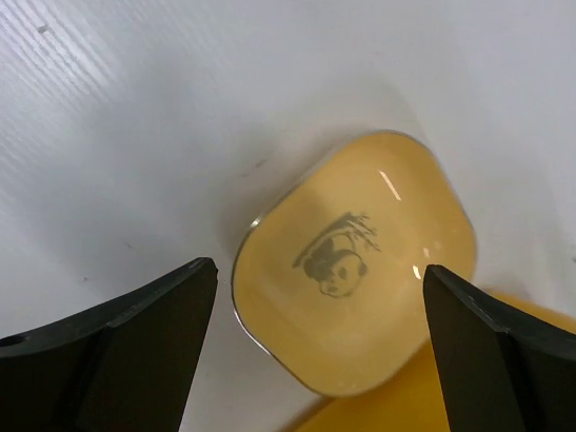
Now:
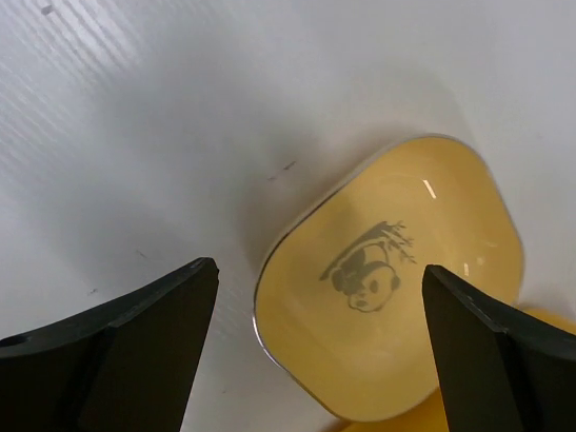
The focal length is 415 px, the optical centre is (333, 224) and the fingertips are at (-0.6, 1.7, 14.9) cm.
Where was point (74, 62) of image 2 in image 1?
[66, 74]
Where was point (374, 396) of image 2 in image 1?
[350, 372]
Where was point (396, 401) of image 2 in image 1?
[371, 375]
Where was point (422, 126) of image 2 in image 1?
[378, 123]
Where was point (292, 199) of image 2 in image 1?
[262, 193]
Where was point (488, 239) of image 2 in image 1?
[443, 226]
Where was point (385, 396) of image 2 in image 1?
[361, 372]
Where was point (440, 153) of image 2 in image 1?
[395, 147]
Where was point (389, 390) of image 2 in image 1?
[363, 366]
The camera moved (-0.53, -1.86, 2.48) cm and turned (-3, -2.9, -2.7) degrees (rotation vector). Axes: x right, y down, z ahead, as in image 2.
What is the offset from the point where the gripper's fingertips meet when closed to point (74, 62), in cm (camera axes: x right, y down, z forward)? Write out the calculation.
In image 1: (66, 74)
Lens distortion: small
Corrected for the turn = (66, 74) rotated by (3, 2.9, 2.7) degrees = (97, 42)
Parallax in x = 97 - 74 = 23 px
Pixels from centre = 97 - 333 = -236 px
Depth = (focal length * move right - pixels from centre * move ahead) / parallax = (415 * (-0.53) - (-236) * 2.48) / 23 = (-219.95 - (-585.28)) / 23 = 365.33 / 23 = 15.9 cm
Right of the camera: about -10.1 cm
Down from the camera: about -6.3 cm
From the fingertips = (right, down, depth) - fingertips = (-10.1, -6.3, 15.9) - (-0.6, 1.7, 14.9) = (-9.5, -8.0, 1.0) cm
Between the fingers? no
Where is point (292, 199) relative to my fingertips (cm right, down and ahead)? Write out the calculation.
In image 1: (262, 193)
Lens distortion: small
Corrected for the turn = (262, 193) rotated by (3, 2.9, 2.7) degrees = (285, 169)
Parallax in y = 169 - 199 = -30 px
Pixels from centre = 169 - 224 = -55 px
Depth = (focal length * move down - pixels from centre * move ahead) / parallax = (415 * (-1.86) - (-55) * 2.48) / (-30) = (-771.9 - (-136.4)) / (-30) = -635.5 / (-30) = 21.2 cm
Right of the camera = (x - centre x) * depth / focal length = (292 - 333) * 21.2 / 415 = -2.1 cm
Down from the camera = (y - centre y) * depth / focal length = (199 - 224) * 21.2 / 415 = -1.3 cm
From the fingertips = (right, down, depth) - fingertips = (-2.1, -1.3, 21.2) - (-0.6, 1.7, 14.9) = (-1.5, -3.0, 6.3) cm
Between the fingers? no
